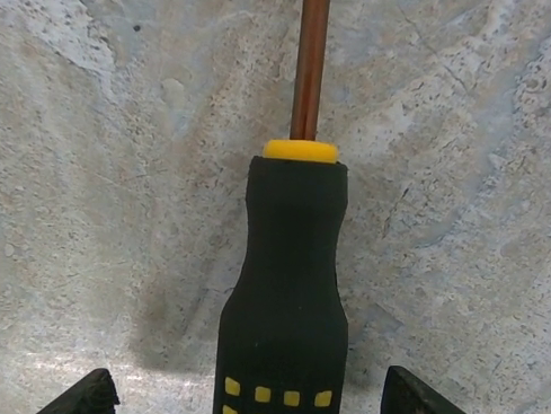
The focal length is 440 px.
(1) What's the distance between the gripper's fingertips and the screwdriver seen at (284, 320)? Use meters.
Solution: 0.025
